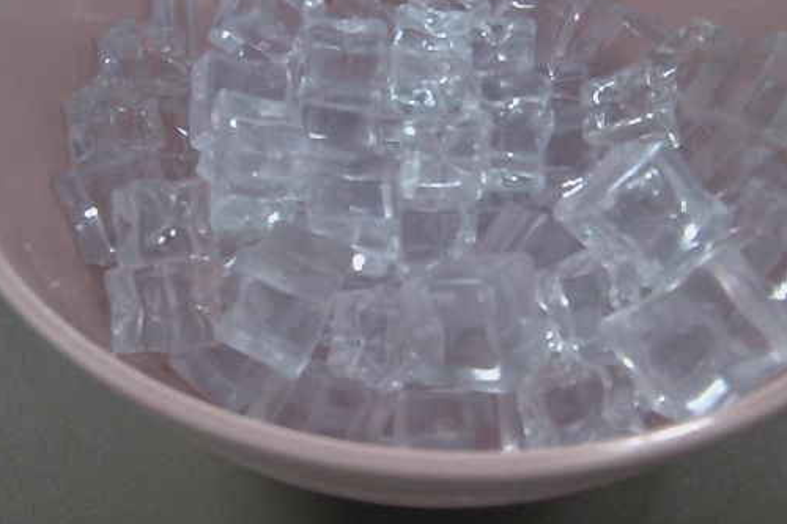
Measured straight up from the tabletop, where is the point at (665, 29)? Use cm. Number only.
5.9
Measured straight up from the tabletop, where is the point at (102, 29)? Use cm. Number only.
7.0
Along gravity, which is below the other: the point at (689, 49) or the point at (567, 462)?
point at (689, 49)
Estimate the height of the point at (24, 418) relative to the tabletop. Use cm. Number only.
0.0
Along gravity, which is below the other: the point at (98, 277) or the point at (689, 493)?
point at (689, 493)
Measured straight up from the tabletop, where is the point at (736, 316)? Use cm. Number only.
7.5
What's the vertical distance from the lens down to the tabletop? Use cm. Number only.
19.1
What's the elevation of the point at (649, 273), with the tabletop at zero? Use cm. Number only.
6.4
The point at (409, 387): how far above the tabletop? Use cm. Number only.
5.5
